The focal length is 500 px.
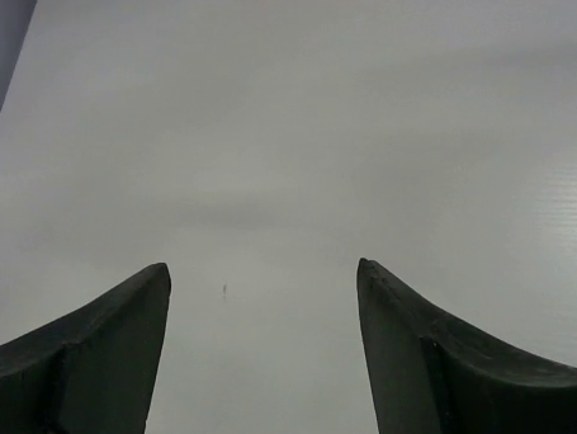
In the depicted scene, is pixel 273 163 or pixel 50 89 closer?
pixel 273 163

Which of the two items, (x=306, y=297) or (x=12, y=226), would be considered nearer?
(x=306, y=297)

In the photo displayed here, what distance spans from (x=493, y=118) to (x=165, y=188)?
10.82 inches

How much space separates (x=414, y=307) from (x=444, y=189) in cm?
22.6

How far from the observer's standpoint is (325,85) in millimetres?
386

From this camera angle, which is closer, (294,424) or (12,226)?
(294,424)

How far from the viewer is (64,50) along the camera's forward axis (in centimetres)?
60.2

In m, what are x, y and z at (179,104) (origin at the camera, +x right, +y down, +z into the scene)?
(-0.102, -0.105, 0.466)

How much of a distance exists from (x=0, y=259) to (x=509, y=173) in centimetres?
52.7

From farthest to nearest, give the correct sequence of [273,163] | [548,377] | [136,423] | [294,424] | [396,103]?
1. [273,163]
2. [396,103]
3. [294,424]
4. [136,423]
5. [548,377]

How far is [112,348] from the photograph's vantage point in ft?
0.33

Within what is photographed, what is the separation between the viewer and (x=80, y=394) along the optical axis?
84mm

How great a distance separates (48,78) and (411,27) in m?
0.46

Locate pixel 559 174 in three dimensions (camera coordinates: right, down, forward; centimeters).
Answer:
(15.4, -2.4, 28.5)

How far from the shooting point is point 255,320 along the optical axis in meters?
0.36

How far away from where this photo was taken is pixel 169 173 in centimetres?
44.9

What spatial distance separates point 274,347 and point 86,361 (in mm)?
271

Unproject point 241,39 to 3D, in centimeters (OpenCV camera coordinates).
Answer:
(-4.2, -15.9, 44.6)

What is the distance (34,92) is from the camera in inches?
24.12

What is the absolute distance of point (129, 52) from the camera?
530 mm

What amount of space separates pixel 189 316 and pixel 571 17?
1.094 feet

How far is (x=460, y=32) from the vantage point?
339 millimetres

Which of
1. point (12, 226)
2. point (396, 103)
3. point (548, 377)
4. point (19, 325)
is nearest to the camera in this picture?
point (548, 377)
